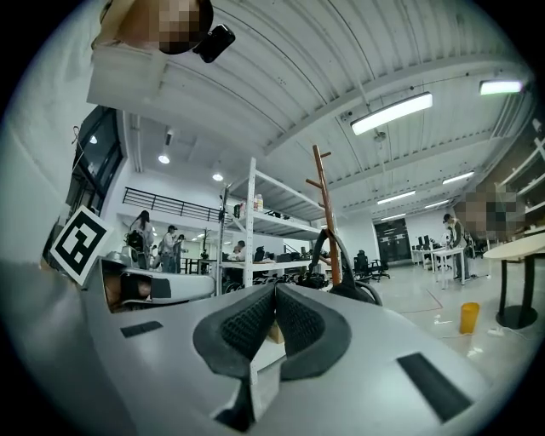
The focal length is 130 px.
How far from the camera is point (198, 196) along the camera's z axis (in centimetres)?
428.4

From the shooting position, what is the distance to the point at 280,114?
4.925ft

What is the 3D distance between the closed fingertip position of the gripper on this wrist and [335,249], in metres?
0.515

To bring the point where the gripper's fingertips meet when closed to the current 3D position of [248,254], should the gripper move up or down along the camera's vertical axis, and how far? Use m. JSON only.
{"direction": "down", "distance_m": 0.205}

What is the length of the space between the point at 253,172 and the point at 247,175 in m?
0.125

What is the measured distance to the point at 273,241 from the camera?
4.405 meters

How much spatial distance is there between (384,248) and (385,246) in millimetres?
80

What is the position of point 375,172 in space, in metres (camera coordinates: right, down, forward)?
(2.339, -1.064, 2.417)

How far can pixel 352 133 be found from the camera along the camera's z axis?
1710mm

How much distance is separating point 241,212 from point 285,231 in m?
0.707

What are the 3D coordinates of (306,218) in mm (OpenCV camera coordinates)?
(663, -2, 2568)

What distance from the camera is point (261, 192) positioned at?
1511 millimetres

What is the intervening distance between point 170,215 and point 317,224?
16.193 feet

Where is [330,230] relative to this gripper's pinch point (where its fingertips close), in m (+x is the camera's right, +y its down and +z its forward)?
(0.262, 0.000, 0.446)

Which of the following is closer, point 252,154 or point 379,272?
point 252,154

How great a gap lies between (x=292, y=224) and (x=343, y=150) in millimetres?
1901

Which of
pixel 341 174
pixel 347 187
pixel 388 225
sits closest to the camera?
pixel 341 174

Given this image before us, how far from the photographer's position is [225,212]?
139.3 cm

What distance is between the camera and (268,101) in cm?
131.6

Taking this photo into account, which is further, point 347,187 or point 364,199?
point 364,199

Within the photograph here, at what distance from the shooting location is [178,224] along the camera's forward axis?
4.013 meters

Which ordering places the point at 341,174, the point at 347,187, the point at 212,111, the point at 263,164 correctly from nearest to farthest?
the point at 212,111
the point at 263,164
the point at 341,174
the point at 347,187

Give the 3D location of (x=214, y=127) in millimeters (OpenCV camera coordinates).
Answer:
(-902, -1369, 1585)

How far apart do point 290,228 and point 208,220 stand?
12.716 ft

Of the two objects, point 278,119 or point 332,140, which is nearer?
point 278,119

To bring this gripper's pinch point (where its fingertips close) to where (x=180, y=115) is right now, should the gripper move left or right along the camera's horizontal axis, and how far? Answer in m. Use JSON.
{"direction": "left", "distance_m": 1.319}

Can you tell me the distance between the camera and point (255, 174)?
114.3cm
